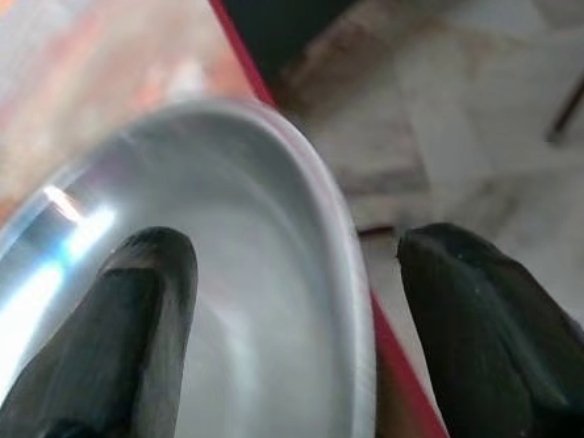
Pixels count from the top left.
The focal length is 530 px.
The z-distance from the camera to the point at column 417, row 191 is 104cm.
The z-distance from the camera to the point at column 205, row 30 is 29cm.
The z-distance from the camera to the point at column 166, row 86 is 29cm.
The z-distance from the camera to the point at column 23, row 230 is 21cm.
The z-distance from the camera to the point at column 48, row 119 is 40cm.
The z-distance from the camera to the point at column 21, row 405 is 6cm.
